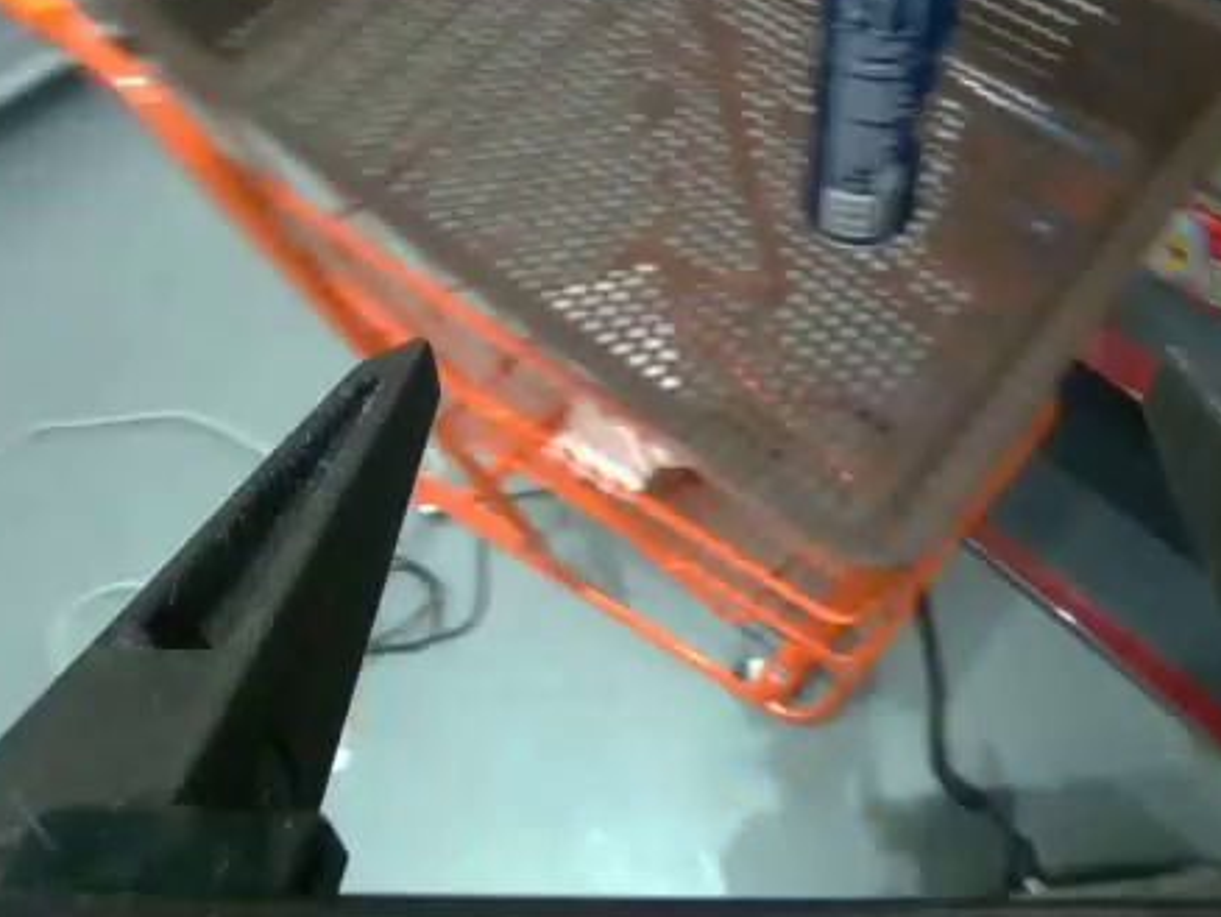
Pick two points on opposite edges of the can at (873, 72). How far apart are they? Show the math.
Actual span ≈ 5.3 cm
Endpoints: (821, 66), (934, 81)
Span in the image = √((934 − 821)² + (81 − 66)²) = 114 px
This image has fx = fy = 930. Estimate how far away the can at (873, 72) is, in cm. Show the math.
Depth = focal length × actual span / span in the image = 930 × 5.3 / 114 = 43.2 cm
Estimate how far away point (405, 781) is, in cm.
111.4
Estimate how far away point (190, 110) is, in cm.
56.3
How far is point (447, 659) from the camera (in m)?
1.170
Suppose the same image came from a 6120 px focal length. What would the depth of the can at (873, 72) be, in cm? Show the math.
Depth = focal length × actual span / span in the image = 6120 × 5.3 / 114 = 284.5 cm
